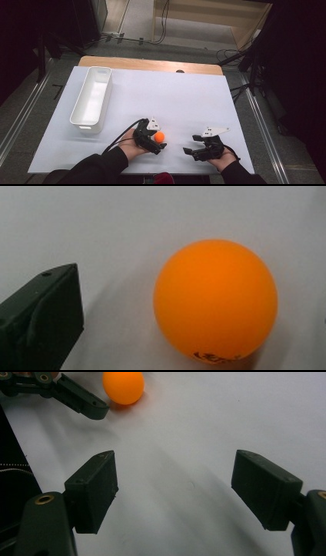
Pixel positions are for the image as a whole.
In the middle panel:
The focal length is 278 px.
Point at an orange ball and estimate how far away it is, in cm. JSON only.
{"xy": [215, 298], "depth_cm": 7.5}
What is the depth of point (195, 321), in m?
0.08
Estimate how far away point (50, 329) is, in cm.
7.0
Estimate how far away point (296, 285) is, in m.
0.12
